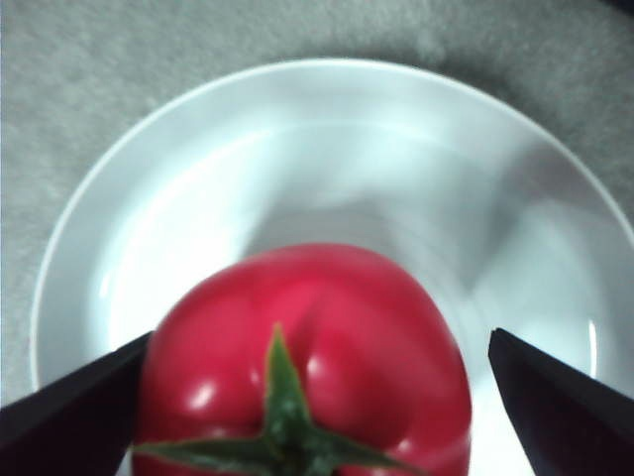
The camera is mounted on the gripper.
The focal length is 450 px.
The plate at [298, 129]: still ahead of the fingertips after they advance 4.6 centimetres in the direction they face?
A. Yes B. No
=> B. No
Robot, how far are your fingertips from the tomato at [306, 348]?
A. 8.7 centimetres B. 4.7 centimetres
=> B. 4.7 centimetres
Give me the in-plane correction for aiming the gripper at the plate at [298, 129].
A. left 0.9 centimetres, up 5.4 centimetres B. left 0.9 centimetres, down 5.4 centimetres
=> A. left 0.9 centimetres, up 5.4 centimetres
